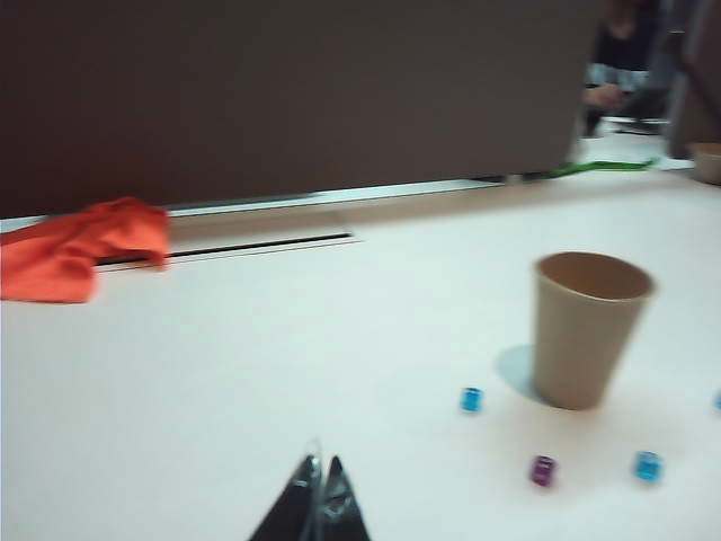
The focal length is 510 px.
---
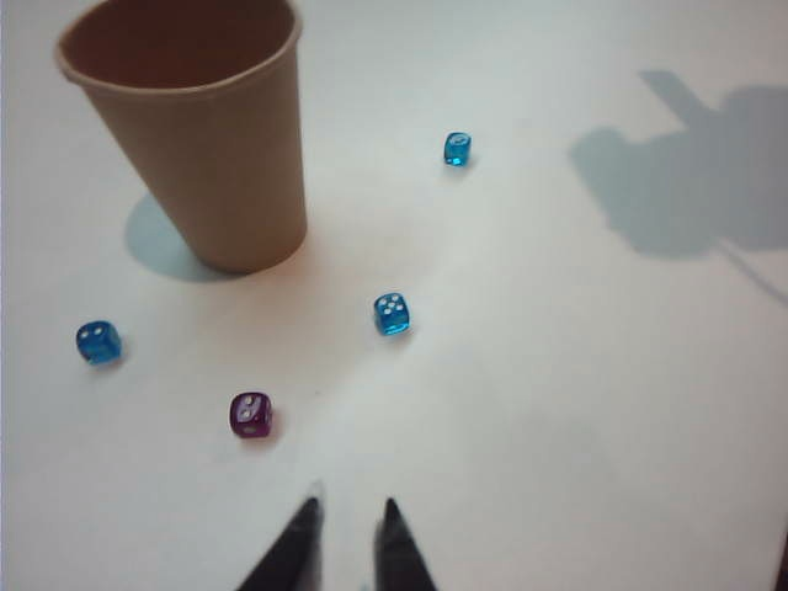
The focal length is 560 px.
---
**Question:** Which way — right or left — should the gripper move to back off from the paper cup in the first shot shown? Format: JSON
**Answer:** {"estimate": "left"}

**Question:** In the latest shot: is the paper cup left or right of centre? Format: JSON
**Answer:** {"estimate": "left"}

